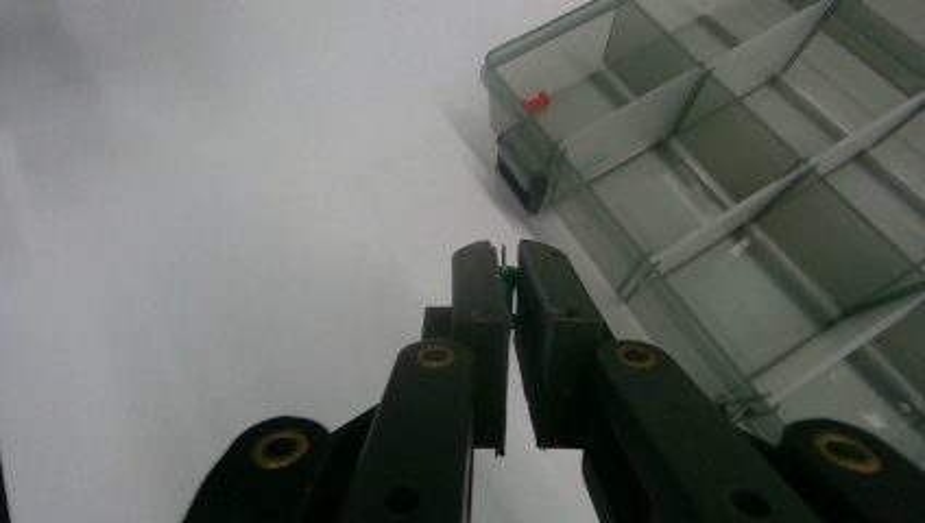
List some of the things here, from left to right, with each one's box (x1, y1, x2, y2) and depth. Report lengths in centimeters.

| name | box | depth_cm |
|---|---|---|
| clear plastic compartment box | [482, 0, 925, 466] | 17.7 |
| red push pin | [524, 89, 550, 113] | 21.1 |

